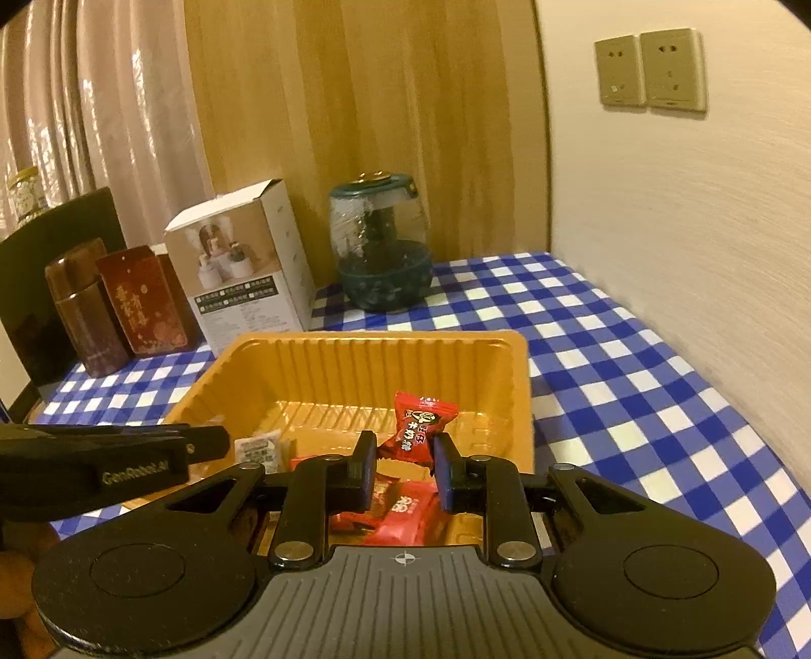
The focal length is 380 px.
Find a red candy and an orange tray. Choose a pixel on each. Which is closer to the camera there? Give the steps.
Red candy: at (420, 417), depth: about 15.5 cm
Orange tray: at (322, 388), depth: about 35.1 cm
Depths: 15.5 < 35.1
Closer: red candy
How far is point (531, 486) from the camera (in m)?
0.085
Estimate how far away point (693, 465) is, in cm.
22.5
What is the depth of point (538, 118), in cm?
47.8
